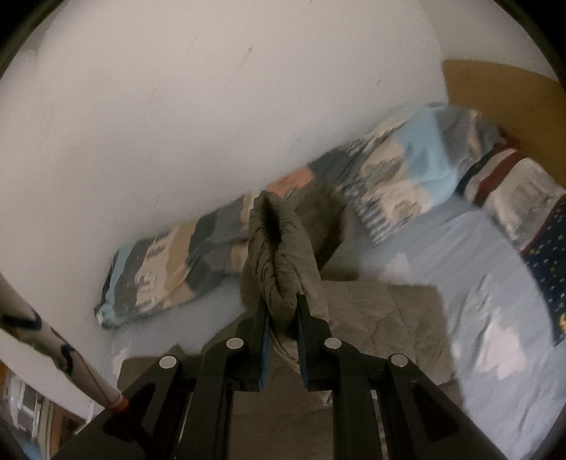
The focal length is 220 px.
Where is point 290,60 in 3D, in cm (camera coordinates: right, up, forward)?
(4.4, 71.5, 62.3)

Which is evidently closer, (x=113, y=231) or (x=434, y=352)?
(x=434, y=352)

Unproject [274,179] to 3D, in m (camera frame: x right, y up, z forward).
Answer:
(-0.023, 0.290, 0.954)

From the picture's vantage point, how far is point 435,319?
293 millimetres

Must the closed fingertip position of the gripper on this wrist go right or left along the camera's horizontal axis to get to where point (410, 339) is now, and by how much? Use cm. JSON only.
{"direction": "right", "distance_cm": 20.8}

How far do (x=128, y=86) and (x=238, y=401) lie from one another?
1205 mm

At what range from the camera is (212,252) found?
0.623 metres

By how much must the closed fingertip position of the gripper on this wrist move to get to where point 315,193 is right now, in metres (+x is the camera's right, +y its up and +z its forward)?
(0.072, 0.139, 0.298)

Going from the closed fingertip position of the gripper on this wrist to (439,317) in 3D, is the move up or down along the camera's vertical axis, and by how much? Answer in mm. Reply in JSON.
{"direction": "down", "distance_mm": 97}

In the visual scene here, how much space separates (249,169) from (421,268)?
30.75 inches

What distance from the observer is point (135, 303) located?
0.687 metres

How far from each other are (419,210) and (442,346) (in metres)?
0.343

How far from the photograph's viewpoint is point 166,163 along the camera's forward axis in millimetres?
876

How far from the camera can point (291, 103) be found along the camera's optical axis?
74.6cm

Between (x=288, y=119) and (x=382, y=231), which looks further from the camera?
(x=288, y=119)

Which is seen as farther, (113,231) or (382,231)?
(113,231)

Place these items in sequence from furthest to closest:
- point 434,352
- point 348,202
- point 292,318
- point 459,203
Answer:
point 459,203 > point 348,202 > point 434,352 > point 292,318

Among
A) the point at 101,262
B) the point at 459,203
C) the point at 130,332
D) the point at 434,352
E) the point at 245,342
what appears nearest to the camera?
the point at 245,342

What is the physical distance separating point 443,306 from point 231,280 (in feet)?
1.953

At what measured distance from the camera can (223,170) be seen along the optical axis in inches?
36.16

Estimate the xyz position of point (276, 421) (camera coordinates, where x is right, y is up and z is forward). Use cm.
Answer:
(-0.4, -30.4, 27.7)

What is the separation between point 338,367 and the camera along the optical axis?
0.064 meters

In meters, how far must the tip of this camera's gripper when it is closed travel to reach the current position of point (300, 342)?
0.043

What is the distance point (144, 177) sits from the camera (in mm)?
905

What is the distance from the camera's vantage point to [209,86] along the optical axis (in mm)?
677

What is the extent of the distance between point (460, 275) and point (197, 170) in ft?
3.411

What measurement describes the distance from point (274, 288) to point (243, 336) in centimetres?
3.4
